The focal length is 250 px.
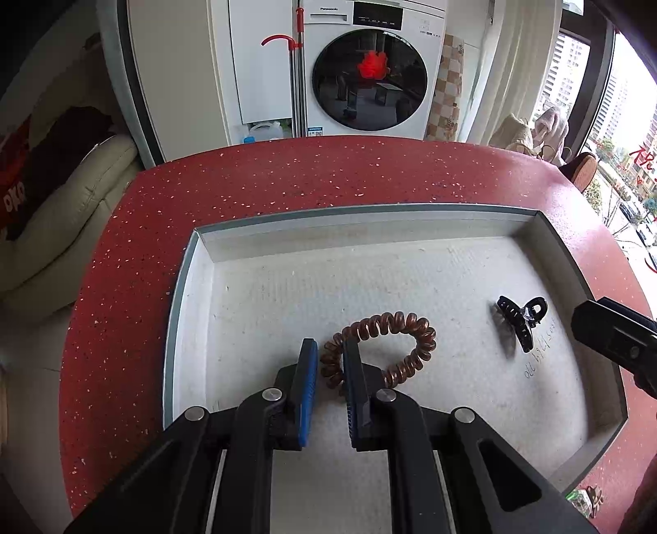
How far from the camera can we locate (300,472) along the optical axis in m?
0.10

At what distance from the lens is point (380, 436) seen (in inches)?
2.55

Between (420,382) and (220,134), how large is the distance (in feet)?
2.84

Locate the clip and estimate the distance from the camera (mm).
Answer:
(521,321), 129 mm

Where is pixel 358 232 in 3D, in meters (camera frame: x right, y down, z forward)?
(0.019, -0.033, 0.170)

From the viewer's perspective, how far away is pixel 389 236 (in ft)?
0.58

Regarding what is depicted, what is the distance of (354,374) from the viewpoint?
0.297ft

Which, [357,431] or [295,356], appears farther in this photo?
[295,356]

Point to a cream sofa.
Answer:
[61,197]

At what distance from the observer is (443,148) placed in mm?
291

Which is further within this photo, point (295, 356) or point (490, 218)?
point (490, 218)

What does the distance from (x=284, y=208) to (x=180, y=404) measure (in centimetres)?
16.7

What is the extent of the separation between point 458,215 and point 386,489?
7.26 inches

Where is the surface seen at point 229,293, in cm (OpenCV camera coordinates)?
(-6.7, 0.8, 15.7)

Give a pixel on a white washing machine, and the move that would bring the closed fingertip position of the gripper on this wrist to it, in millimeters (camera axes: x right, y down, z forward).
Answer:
(370, 78), offset (159, -864, 653)

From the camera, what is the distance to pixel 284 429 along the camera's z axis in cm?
6.6

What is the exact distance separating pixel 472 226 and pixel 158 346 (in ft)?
0.82

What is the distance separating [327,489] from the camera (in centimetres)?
9.5

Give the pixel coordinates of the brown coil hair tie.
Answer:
[386, 348]

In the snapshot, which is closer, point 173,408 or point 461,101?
point 173,408

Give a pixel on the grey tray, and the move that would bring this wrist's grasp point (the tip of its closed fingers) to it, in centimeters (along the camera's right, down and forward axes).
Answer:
[370,213], offset (2.5, -7.8, 2.8)

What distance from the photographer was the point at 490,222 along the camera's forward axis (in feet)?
0.58
